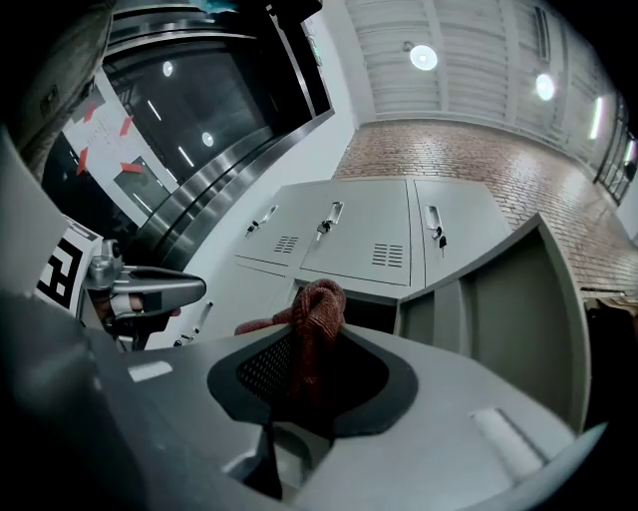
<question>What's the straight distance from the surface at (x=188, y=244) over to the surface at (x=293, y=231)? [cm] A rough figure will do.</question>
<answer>35</answer>
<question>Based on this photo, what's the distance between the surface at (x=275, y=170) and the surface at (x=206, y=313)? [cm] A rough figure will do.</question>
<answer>76</answer>
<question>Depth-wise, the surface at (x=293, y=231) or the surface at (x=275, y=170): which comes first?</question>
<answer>surface at (x=293, y=231)</answer>
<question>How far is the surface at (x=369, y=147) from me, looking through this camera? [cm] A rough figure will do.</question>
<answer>182</answer>
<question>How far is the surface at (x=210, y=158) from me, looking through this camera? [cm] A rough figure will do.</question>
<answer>60</answer>
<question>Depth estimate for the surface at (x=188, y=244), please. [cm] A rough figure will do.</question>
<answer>39</answer>
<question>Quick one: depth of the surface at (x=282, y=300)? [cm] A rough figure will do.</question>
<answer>35</answer>
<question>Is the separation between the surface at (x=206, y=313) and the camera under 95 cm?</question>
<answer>Yep.</answer>
